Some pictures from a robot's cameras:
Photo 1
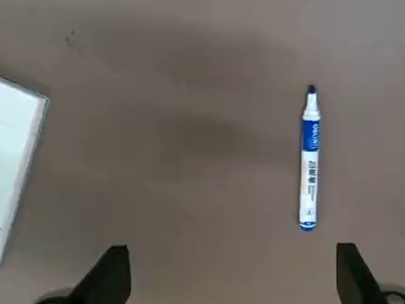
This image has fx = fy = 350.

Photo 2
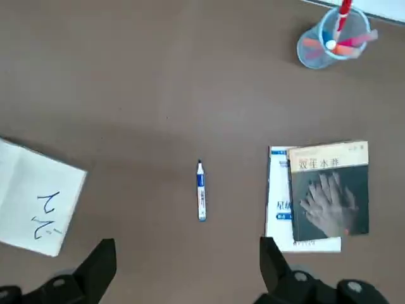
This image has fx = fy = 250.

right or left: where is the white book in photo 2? right
